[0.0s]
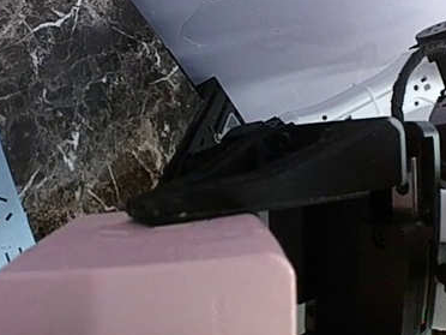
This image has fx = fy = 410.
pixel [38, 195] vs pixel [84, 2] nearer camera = Pixel [38, 195]
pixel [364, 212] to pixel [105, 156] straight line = 12.9 inches
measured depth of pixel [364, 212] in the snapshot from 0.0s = 5.5 inches
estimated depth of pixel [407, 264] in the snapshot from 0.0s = 4.8 inches
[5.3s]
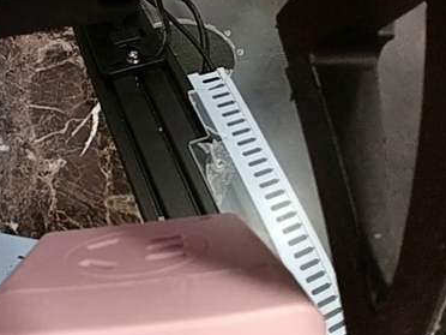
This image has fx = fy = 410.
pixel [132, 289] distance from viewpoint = 2.6 inches
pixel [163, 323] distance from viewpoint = 2.2 inches
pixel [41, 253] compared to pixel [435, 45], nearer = Pixel [435, 45]
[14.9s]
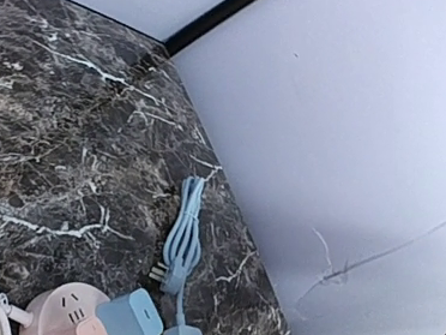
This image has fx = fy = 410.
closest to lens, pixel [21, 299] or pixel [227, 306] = Pixel [21, 299]
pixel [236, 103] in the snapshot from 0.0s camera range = 28.6 inches
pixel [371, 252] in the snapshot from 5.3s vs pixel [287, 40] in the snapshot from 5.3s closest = Pixel [371, 252] in the snapshot from 5.3s
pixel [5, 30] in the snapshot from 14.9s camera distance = 16.5 inches
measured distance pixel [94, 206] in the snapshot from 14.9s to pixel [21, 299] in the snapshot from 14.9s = 6.1 inches
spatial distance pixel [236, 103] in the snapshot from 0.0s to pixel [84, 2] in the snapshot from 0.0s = 13.4 inches
